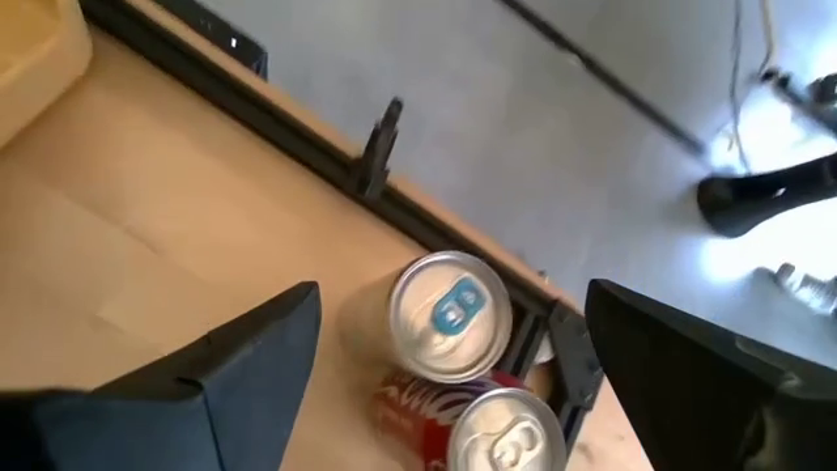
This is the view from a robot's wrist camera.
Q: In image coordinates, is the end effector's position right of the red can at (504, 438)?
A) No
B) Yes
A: A) No
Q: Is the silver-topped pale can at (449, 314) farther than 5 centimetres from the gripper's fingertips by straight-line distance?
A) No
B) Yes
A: B) Yes
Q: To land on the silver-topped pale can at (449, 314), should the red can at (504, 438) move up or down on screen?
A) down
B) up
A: B) up
